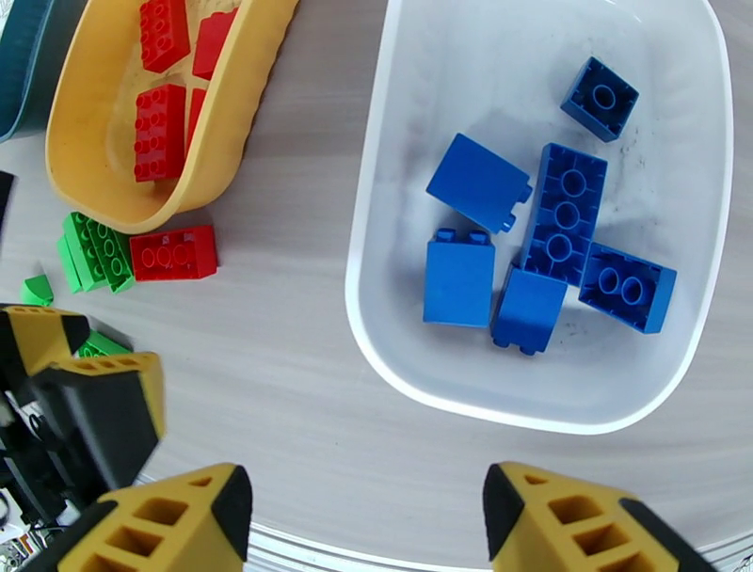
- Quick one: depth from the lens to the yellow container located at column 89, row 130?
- Roughly 8.6 in.
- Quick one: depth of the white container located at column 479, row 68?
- Roughly 7.0 in.
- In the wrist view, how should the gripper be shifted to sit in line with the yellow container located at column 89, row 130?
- Left: 8.6 in, up: 3.6 in.
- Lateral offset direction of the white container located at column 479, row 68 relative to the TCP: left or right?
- Right.
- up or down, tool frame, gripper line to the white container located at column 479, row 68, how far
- Up: 4.2 in.
